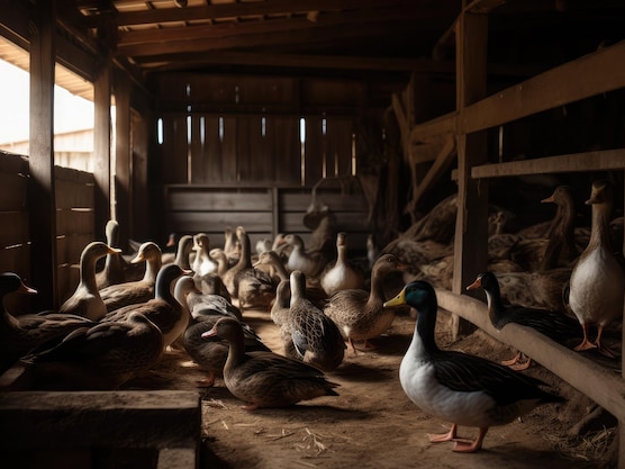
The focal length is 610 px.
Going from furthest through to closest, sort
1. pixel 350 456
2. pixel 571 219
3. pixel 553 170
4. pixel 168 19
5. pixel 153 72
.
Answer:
pixel 153 72 > pixel 168 19 > pixel 571 219 > pixel 553 170 > pixel 350 456

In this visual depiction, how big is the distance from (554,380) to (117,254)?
5.15 metres

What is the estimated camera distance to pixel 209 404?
5.05m

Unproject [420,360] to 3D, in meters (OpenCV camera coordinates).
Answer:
(0.72, 0.84, 4.04)

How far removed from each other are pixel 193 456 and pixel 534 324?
302 centimetres

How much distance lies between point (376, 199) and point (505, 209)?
10.9 feet

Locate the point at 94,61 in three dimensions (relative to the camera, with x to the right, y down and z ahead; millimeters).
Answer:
(-3017, -2402, 8474)

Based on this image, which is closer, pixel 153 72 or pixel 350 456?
pixel 350 456

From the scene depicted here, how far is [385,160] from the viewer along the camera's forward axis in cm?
1331

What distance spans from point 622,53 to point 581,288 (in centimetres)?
184

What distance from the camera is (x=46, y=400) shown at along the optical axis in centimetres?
359

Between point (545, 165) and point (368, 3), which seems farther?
point (368, 3)

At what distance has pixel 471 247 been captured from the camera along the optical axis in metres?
6.79

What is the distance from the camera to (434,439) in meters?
4.20

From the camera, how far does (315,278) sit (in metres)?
11.9

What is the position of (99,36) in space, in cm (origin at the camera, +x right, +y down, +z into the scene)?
(-288, -267, 825)

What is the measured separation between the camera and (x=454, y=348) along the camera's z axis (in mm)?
6751

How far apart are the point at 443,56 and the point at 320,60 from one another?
2.42 m

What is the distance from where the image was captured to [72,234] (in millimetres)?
7543

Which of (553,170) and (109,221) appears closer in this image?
(553,170)

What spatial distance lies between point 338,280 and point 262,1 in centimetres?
419

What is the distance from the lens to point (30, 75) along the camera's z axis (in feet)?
19.6

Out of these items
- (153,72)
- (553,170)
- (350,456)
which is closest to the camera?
(350,456)
